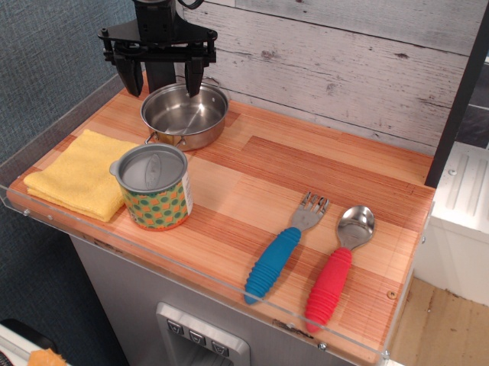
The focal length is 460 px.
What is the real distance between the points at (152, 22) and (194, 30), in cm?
4.3
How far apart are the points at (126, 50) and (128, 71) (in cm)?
1.9
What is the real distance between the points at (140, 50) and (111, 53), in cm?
2.6
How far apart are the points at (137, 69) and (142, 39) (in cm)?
5.5
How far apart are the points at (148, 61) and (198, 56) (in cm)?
4.9
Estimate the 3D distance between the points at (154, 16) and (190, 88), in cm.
8.4
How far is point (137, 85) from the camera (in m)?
0.452
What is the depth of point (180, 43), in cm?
40.8
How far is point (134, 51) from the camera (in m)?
0.423
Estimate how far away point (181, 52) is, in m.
0.426
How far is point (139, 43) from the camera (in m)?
0.405
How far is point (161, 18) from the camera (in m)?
0.385
